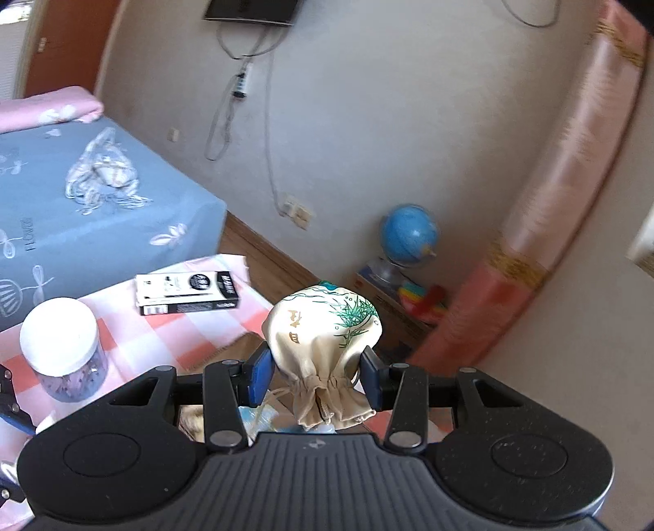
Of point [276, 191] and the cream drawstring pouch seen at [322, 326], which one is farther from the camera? That's point [276, 191].
